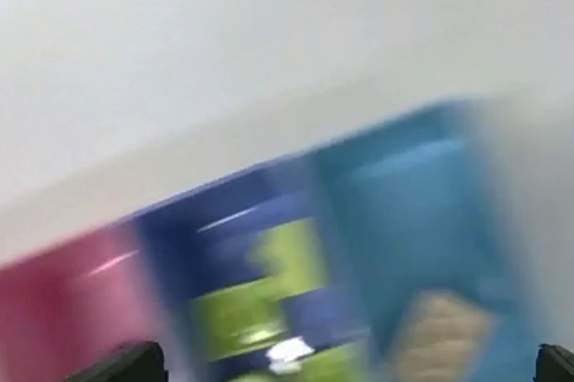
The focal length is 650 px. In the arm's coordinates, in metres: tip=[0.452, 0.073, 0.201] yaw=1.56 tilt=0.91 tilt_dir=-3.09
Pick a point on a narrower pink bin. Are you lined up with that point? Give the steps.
Narrower pink bin: at (60, 316)
Where the gripper would land, going straight down: (390, 329)
Offset right in the picture: about -0.158 m
Offset up in the picture: about 0.006 m
Picture right, in the arm's axes = (cos(yaw), sin(yaw)) = (cos(1.56), sin(1.56)) = (0.011, 1.000)
Picture up, in the arm's axes = (-sin(yaw), cos(yaw)) = (-1.000, 0.011)
Move = offset right * picture right + offset up * picture up = -0.158 * (0.011, 1.000) + 0.006 * (-1.000, 0.011) = (-0.008, -0.158) m
Goal = tip + move = (0.452, 0.073) + (-0.008, -0.158) = (0.444, -0.085) m
Distance to move = sqrt((-0.008)^2 + (-0.158)^2) = 0.158 m
Lined up (within 0.02 m)? 0.158 >= 0.02, so no
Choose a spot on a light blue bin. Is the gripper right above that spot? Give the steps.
Light blue bin: at (391, 217)
Where the gripper would land, going straight down: (390, 329)
Offset right in the picture: about -0.001 m
Offset up in the picture: about 0.056 m
Picture right, in the arm's axes = (cos(yaw), sin(yaw)) = (cos(1.56), sin(1.56)) = (0.011, 1.000)
Picture up, in the arm's axes = (-sin(yaw), cos(yaw)) = (-1.000, 0.011)
Move = offset right * picture right + offset up * picture up = -0.001 * (0.011, 1.000) + 0.056 * (-1.000, 0.011) = (-0.056, 0.000) m
Goal = tip + move = (0.452, 0.073) + (-0.056, 0.000) = (0.396, 0.073) m
Distance to move = sqrt((-0.056)^2 + 0.000^2) = 0.056 m
Lined up (within 0.02 m)? 0.056 >= 0.02, so no
